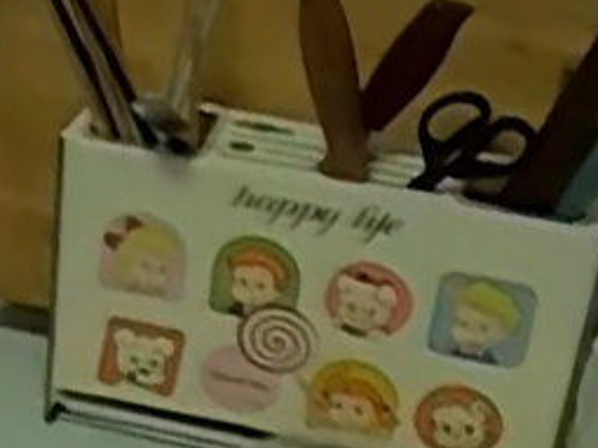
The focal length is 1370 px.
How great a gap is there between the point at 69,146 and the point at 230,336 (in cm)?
17.0

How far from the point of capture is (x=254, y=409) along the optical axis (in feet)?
3.13

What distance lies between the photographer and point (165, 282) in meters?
0.91

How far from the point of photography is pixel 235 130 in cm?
91.4

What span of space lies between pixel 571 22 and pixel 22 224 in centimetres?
42.5

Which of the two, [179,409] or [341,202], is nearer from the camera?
[341,202]

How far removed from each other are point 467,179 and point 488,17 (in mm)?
101

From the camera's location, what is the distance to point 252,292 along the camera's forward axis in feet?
2.96

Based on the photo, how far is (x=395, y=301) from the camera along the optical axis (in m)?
0.88

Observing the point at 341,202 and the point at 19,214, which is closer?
the point at 341,202

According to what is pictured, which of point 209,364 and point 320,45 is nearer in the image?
point 320,45

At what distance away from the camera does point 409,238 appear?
0.87 meters

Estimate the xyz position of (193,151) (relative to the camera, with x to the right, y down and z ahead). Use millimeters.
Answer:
(-70, -48, 906)

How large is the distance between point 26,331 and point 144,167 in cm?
23.6

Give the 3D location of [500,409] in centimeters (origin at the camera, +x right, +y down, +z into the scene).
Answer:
(13.3, 12.2, 92.3)

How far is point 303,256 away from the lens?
0.89 meters

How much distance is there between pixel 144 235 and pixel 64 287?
95 mm

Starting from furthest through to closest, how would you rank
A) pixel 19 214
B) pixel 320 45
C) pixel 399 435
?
pixel 19 214, pixel 399 435, pixel 320 45

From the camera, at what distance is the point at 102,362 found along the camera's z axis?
0.95 m

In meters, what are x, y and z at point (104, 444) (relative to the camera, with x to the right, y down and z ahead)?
(-0.140, 0.159, 0.984)

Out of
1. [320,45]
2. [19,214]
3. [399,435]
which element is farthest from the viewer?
[19,214]

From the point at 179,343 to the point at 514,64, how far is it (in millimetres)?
291

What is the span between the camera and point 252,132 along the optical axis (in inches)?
36.15
